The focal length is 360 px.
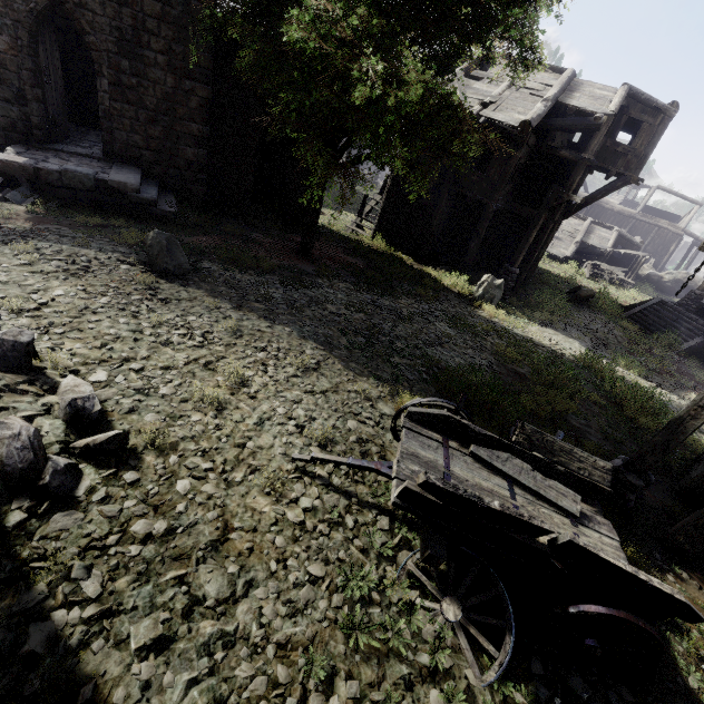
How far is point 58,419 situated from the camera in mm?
3986

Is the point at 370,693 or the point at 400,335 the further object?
the point at 400,335

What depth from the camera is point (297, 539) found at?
3.84 metres

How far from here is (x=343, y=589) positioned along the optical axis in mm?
3527

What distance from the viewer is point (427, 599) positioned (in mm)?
3746

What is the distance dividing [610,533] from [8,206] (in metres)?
14.8

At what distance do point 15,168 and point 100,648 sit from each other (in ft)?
42.5

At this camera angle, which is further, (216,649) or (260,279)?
(260,279)

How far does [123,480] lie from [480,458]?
13.8ft

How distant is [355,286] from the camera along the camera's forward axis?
12102 millimetres

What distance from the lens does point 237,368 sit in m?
5.90

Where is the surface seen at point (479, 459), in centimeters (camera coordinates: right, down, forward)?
(168, 142, 470)

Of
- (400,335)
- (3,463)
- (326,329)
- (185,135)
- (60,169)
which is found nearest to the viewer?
(3,463)

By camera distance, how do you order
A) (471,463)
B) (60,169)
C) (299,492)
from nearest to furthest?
(299,492) < (471,463) < (60,169)

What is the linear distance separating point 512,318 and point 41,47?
718 inches

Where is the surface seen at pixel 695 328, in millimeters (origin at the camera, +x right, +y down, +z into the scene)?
(18623, -1297, 19246)

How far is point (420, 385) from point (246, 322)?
157 inches

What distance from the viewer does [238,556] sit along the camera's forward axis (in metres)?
3.49

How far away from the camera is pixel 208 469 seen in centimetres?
420

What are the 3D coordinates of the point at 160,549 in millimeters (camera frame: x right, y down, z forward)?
(-1772, 1835, 3320)

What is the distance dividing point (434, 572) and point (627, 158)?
69.7 ft

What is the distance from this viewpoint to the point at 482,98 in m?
15.4

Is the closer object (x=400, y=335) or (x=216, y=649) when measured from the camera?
(x=216, y=649)
